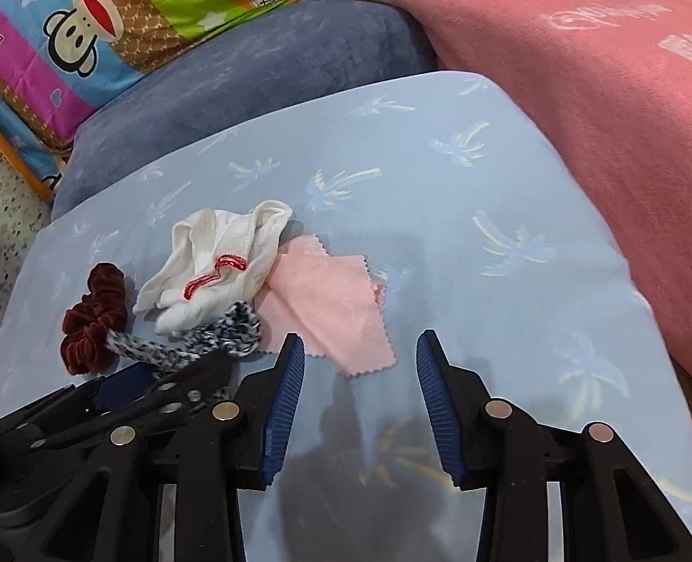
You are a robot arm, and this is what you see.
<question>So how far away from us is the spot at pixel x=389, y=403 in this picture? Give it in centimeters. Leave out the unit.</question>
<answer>15.3</answer>
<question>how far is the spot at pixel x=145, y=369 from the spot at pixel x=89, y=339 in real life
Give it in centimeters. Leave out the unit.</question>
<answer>6.6</answer>
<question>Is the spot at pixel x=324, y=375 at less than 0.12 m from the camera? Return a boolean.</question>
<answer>False</answer>
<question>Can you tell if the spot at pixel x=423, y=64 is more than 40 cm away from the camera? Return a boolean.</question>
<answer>True</answer>
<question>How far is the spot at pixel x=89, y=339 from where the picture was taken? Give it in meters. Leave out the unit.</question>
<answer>0.195</answer>
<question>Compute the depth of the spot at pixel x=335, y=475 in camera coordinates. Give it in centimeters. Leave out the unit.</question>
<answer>14.2</answer>
